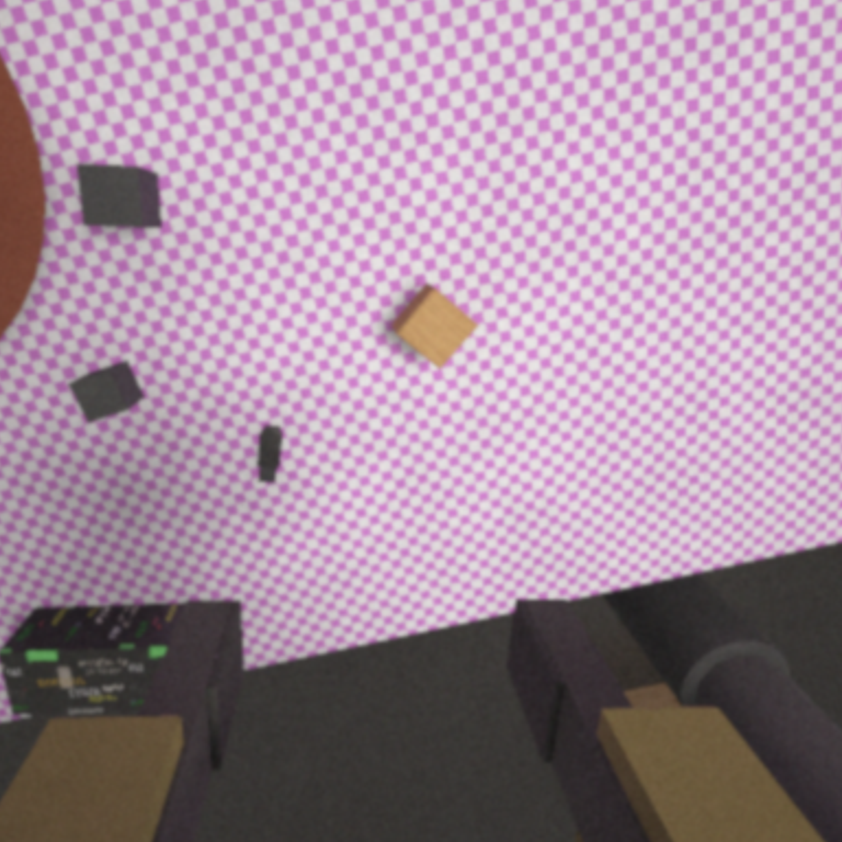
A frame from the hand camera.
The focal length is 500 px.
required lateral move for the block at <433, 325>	right
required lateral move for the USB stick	left
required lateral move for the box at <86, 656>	left
